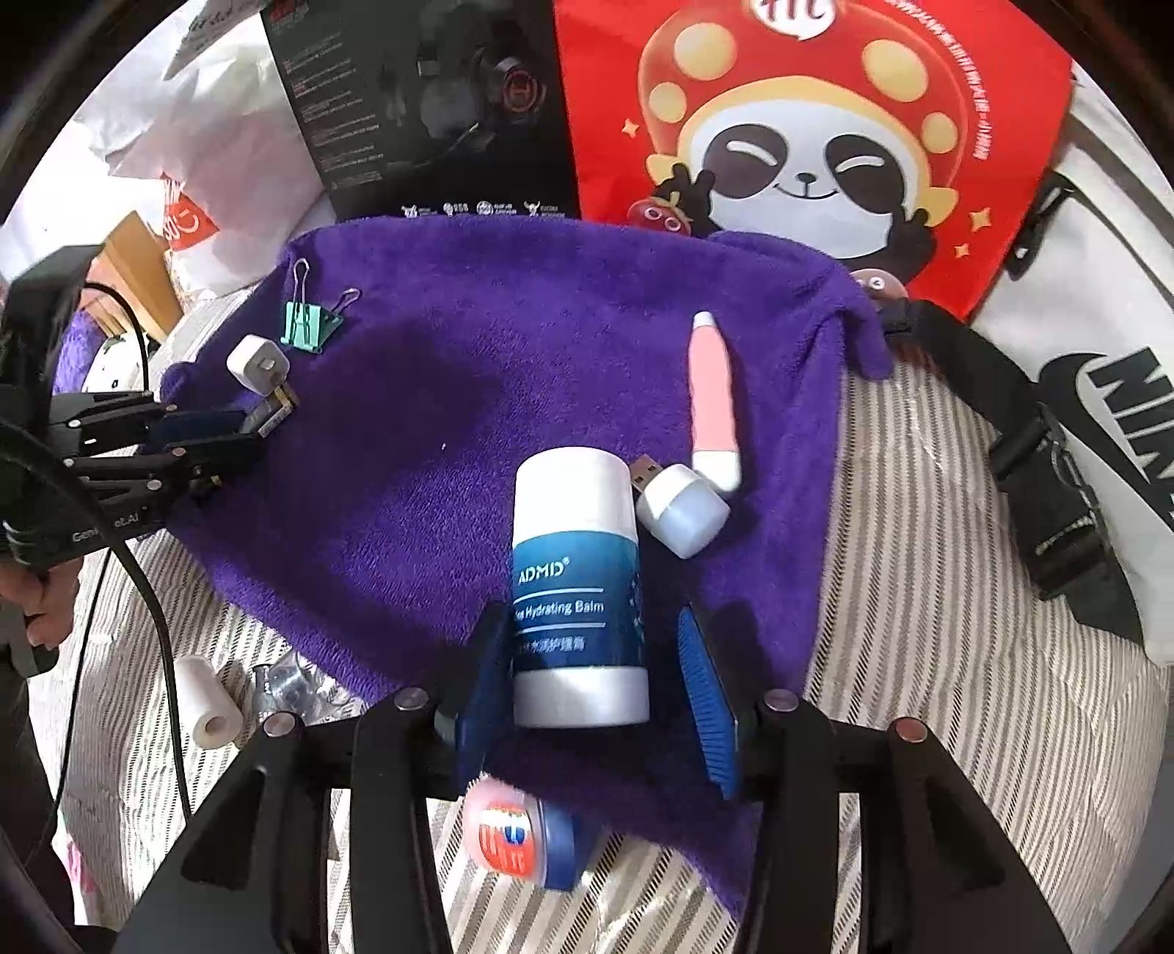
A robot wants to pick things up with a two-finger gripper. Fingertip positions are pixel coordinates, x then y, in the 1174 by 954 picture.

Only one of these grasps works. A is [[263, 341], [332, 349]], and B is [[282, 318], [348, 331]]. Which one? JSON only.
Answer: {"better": "B", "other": "slips"}

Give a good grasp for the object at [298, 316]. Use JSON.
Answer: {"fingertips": [[276, 328], [347, 328]]}

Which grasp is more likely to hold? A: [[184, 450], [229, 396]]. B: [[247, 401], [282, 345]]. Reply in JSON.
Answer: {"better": "B", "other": "misses"}

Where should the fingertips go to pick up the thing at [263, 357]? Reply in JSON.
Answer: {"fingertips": [[238, 405], [285, 342]]}

